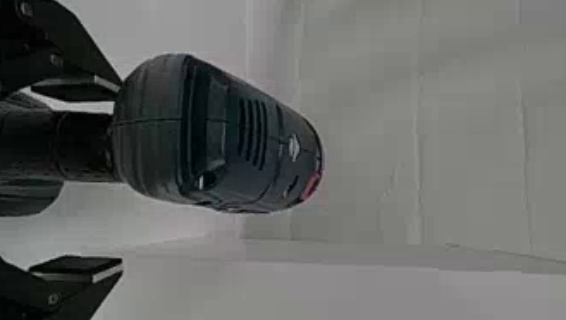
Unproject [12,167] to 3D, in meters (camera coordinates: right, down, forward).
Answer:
(-0.106, 0.003, 0.144)

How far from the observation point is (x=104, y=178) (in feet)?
0.47

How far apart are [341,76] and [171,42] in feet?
1.69

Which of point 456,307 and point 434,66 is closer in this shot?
point 456,307

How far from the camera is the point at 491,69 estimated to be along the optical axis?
0.86 m

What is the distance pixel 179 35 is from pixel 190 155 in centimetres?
43.0

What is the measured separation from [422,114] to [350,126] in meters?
0.17

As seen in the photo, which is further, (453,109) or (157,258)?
(453,109)

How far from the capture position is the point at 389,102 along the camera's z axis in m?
0.87

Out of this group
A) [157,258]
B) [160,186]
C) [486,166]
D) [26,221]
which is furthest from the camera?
[486,166]

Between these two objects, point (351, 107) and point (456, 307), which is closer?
point (456, 307)

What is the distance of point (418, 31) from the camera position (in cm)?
89.7

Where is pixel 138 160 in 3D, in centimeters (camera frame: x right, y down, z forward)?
(-4.0, 0.0, 10.2)

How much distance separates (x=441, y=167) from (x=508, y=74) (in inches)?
10.59

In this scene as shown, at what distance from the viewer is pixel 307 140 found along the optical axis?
153 millimetres

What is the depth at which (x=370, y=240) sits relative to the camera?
0.81 metres

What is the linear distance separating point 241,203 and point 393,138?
776 millimetres

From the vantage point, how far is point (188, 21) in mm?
517

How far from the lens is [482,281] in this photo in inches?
9.65

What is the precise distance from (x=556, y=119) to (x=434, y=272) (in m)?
0.79

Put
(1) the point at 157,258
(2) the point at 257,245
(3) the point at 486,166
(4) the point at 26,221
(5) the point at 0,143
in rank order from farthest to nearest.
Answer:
1. (3) the point at 486,166
2. (2) the point at 257,245
3. (1) the point at 157,258
4. (4) the point at 26,221
5. (5) the point at 0,143

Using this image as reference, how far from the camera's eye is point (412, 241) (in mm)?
805

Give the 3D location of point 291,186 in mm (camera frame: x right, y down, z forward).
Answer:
(3, 10, 143)
